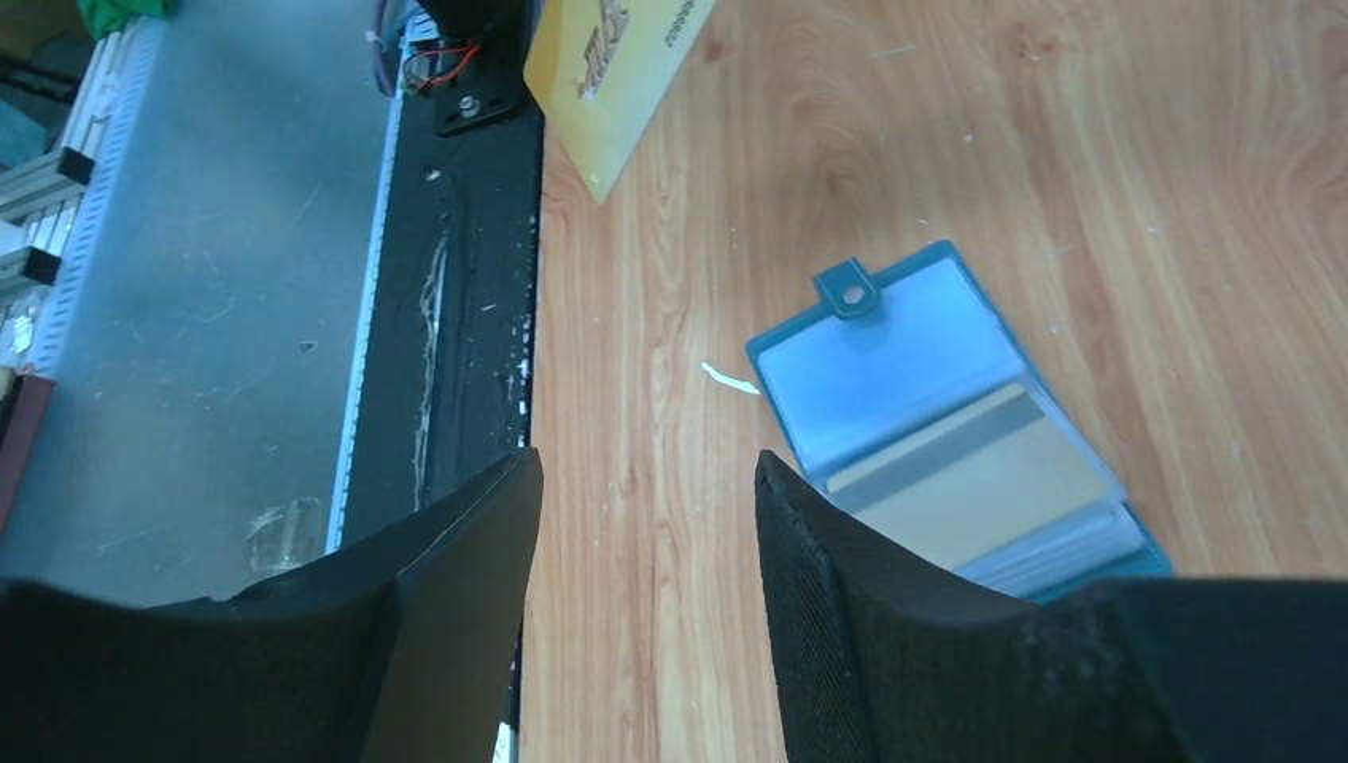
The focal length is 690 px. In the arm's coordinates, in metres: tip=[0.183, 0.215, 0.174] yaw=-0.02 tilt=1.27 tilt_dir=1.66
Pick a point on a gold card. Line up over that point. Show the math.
Gold card: at (611, 48)
Spot straight below the gripper: (785, 559)
Error right in the picture ~ -0.005 m
Error up in the picture ~ 0.110 m
Picture right, in the arm's axes = (cos(yaw), sin(yaw)) = (cos(-0.02), sin(-0.02)) = (1.000, -0.020)
Picture up, in the arm's axes = (-sin(yaw), cos(yaw)) = (0.020, 1.000)
Move = error right * picture right + error up * picture up = -0.005 * (1.000, -0.020) + 0.110 * (0.020, 1.000) = (-0.003, 0.110) m
Goal = tip + move = (0.183, 0.215) + (-0.003, 0.110) = (0.180, 0.325) m
Distance to move = sqrt((-0.003)**2 + 0.110**2) = 0.110 m
Lined up before moving (within 0.02 m)? 0.110 >= 0.02, so no
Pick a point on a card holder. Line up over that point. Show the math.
Card holder: at (938, 445)
Spot straight below the gripper: (785, 559)
Error right in the picture ~ 0.066 m
Error up in the picture ~ 0.038 m
Picture right, in the arm's axes = (cos(yaw), sin(yaw)) = (cos(-0.02), sin(-0.02)) = (1.000, -0.020)
Picture up, in the arm's axes = (-sin(yaw), cos(yaw)) = (0.020, 1.000)
Move = error right * picture right + error up * picture up = 0.066 * (1.000, -0.020) + 0.038 * (0.020, 1.000) = (0.067, 0.037) m
Goal = tip + move = (0.183, 0.215) + (0.067, 0.037) = (0.250, 0.252) m
Distance to move = sqrt(0.067**2 + 0.037**2) = 0.077 m
Lined up before moving (within 0.02 m)? 0.077 >= 0.02, so no
